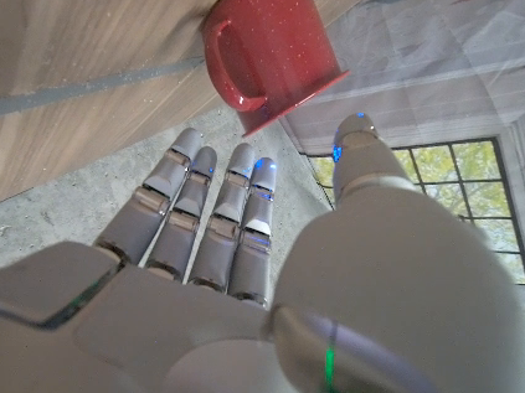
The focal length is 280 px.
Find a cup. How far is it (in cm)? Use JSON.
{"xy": [266, 53], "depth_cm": 17.3}
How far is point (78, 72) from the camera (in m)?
0.161
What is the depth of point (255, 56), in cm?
17.7
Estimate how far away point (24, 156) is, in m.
0.229
